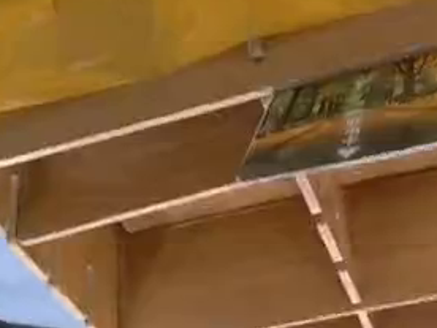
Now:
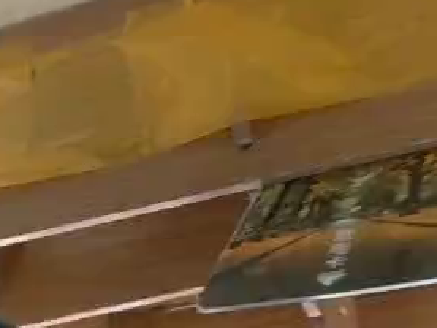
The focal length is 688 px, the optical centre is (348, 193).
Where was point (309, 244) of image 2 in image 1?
[326, 129]
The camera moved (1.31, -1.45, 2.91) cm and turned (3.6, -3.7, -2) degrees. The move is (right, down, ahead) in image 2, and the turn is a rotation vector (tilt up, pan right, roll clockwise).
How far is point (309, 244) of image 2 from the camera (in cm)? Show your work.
In image 1: (326, 129)
Lens distortion: small
Without the rotation = (326, 129) rotated by (-3.6, 3.7, 2) degrees = (372, 172)
Parallax in y = 172 - 244 = -72 px
Pixels from centre = 172 - 193 = -21 px
Depth = (focal length × move down - pixels from centre × move ahead) / parallax = (688 × (-1.45) - (-21) × 2.91) / (-72) = (-997.6 - (-61.11)) / (-72) = -936.49 / (-72) = 13.0 cm
